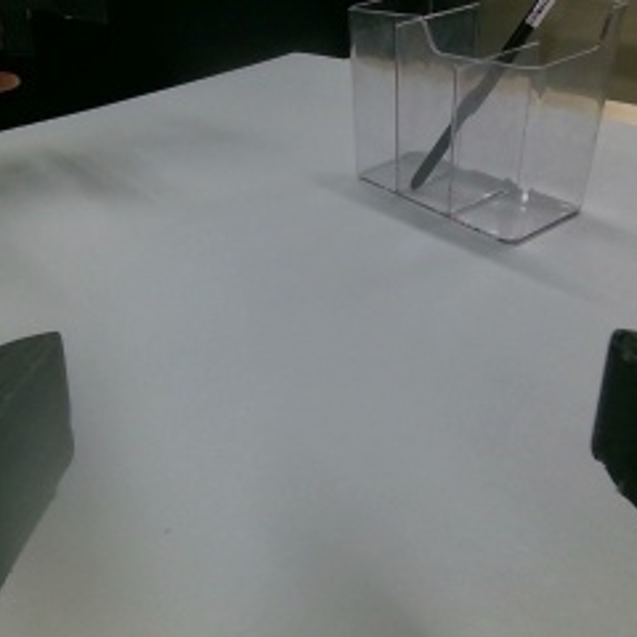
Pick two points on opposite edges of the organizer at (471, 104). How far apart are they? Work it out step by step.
Physical span ≈ 12.9 cm
Edges: (356, 122), (598, 122)
Apparent span = 598 - 356 = 242 px
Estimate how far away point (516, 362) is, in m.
0.219
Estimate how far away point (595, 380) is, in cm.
20.7
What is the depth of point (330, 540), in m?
0.169
